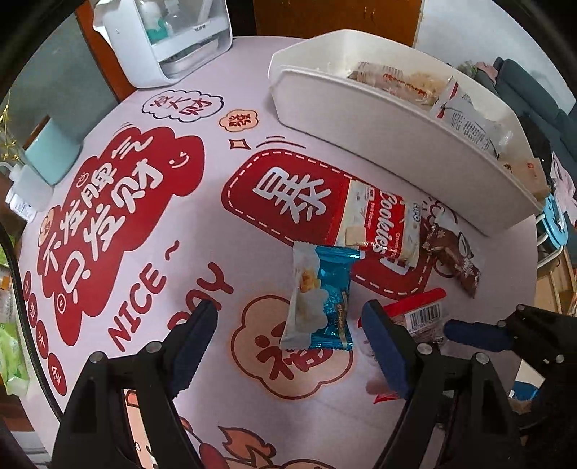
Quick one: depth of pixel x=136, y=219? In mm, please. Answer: 202 mm, roughly.
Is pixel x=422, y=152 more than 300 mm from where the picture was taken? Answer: No.
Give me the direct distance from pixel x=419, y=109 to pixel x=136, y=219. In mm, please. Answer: About 289 mm, straight-line.
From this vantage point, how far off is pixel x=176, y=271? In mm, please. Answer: Somewhere near 178 mm.
